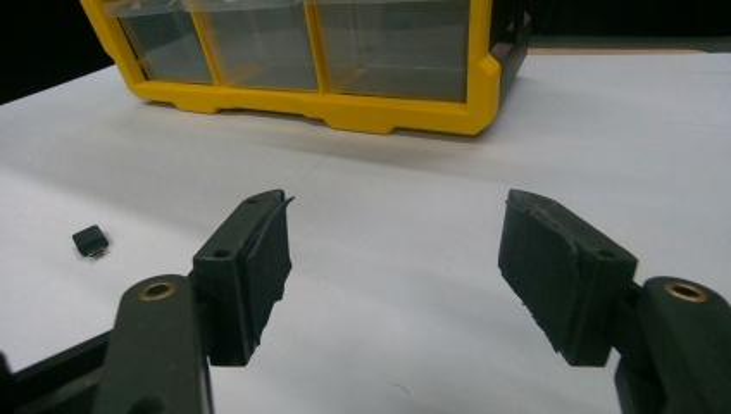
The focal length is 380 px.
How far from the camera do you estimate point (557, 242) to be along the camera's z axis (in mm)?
79

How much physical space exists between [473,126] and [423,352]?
163mm

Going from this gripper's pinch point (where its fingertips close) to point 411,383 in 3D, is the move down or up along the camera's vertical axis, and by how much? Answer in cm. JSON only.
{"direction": "down", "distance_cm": 5.8}

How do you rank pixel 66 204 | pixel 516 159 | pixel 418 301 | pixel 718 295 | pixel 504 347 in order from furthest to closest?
pixel 66 204
pixel 516 159
pixel 418 301
pixel 504 347
pixel 718 295

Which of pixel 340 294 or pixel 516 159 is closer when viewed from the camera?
pixel 340 294

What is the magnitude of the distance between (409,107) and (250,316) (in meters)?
0.22

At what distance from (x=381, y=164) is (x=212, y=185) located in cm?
12.0

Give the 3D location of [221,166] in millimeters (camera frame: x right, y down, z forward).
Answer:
(-109, -31, 285)

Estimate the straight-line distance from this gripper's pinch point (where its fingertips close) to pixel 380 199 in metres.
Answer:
0.12

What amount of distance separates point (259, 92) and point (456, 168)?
0.637 feet

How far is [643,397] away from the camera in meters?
0.06

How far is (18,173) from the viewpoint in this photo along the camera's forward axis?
315 millimetres

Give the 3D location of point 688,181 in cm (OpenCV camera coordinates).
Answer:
(18.0, -1.4, 20.7)

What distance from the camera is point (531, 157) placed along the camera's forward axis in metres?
0.24

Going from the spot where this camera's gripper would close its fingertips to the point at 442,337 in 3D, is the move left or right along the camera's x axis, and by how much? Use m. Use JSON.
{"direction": "right", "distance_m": 0.022}

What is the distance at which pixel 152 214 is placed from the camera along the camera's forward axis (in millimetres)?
243

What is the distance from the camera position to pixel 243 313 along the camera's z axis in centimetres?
7.4

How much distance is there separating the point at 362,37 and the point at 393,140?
0.08 meters

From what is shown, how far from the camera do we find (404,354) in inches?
5.75

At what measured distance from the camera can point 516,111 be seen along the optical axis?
0.985 ft

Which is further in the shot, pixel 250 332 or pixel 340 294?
pixel 340 294

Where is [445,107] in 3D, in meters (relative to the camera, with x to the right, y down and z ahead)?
(0.056, -0.069, 0.260)

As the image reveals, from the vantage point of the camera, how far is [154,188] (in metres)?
0.27

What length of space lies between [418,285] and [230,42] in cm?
27.5

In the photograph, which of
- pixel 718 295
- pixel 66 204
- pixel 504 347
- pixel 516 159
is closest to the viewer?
pixel 718 295

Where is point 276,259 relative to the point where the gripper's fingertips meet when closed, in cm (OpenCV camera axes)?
(-3.1, 0.7, -2.0)
